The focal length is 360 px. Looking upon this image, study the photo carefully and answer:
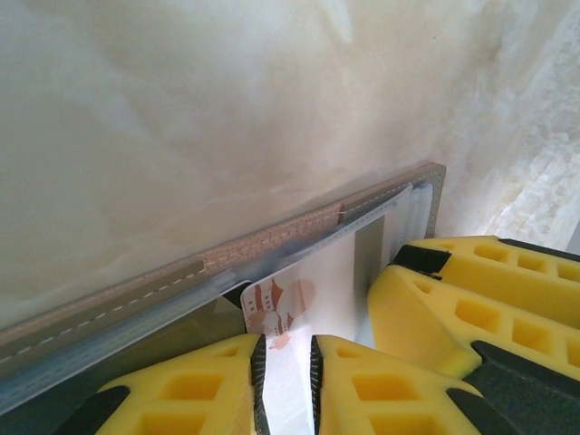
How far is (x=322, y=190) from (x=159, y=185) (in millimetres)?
46

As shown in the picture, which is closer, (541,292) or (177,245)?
(177,245)

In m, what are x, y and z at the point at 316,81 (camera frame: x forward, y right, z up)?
(0.082, 0.008, 0.032)

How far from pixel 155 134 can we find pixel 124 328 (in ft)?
0.122

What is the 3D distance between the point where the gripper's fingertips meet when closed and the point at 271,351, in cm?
0.6

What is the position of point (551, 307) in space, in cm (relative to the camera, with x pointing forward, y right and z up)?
(10.5, 7.9, -2.6)

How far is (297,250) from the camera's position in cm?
9.4

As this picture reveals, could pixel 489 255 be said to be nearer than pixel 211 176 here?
No

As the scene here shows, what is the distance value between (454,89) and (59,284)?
0.424 ft

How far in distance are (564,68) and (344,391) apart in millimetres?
217

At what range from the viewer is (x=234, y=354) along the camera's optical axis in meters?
0.079

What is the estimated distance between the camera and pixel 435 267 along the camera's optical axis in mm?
122

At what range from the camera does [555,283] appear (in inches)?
4.05

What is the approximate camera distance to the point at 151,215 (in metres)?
0.068

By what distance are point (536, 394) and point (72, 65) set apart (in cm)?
10.1

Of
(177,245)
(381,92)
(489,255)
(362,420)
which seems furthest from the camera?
(489,255)

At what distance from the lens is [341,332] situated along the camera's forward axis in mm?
121

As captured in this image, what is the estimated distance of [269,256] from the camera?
0.291 feet

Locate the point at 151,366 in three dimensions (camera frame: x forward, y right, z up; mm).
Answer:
(71, -27, -29)

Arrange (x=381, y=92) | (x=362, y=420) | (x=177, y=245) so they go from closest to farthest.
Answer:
1. (x=362, y=420)
2. (x=177, y=245)
3. (x=381, y=92)

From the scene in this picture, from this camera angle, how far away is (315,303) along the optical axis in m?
0.103

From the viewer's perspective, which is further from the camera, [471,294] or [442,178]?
[442,178]

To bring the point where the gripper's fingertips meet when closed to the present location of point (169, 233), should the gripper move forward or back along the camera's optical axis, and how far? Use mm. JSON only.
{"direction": "back", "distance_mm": 21}

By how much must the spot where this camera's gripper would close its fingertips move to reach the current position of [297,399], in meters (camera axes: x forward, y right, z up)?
(0.023, 0.004, -0.025)

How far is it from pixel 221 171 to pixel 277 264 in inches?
1.09

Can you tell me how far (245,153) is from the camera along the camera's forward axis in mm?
77

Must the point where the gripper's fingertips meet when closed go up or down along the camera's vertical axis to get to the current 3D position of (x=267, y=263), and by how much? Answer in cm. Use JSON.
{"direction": "up", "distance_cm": 2.4}
